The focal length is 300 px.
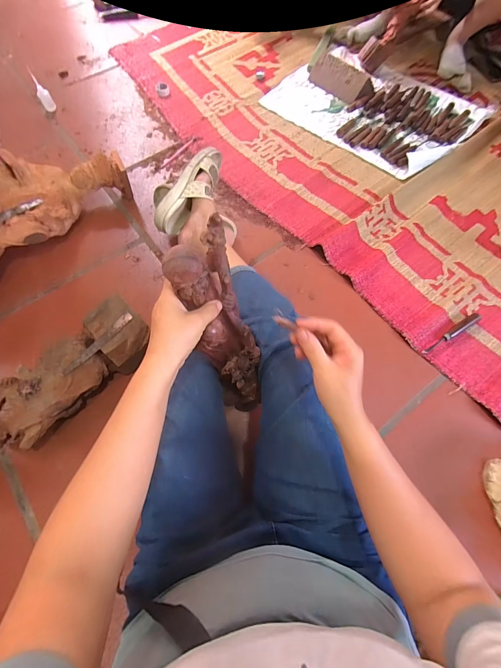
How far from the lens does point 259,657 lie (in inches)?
8.50

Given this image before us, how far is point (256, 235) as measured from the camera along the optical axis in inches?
32.95

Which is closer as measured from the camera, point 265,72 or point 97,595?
point 97,595

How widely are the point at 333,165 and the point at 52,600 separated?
108.8 cm

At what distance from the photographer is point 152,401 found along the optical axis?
315 millimetres

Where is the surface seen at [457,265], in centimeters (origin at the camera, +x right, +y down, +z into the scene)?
(55.1, -18.3, 79.6)

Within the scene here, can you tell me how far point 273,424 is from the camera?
0.45 metres

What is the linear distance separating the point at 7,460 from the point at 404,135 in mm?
1386

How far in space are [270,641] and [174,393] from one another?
31.0 cm

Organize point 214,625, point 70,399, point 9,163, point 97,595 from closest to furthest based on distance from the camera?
point 97,595
point 214,625
point 70,399
point 9,163

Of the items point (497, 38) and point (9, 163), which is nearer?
point (9, 163)

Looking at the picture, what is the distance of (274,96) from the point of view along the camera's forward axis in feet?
3.40

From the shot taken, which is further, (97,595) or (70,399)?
(70,399)

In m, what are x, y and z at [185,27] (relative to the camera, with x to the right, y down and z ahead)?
(-0.262, -1.226, 1.192)

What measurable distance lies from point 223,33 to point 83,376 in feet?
4.59

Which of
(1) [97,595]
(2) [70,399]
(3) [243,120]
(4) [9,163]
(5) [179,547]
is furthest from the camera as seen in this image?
(3) [243,120]

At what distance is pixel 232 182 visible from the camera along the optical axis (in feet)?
2.94

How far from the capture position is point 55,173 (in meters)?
0.78

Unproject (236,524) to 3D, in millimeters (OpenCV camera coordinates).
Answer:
(-20, 270, 422)

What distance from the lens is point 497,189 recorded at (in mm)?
892

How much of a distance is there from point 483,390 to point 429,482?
0.789ft

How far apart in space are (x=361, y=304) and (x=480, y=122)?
0.81 metres

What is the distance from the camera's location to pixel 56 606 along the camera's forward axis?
22.0cm
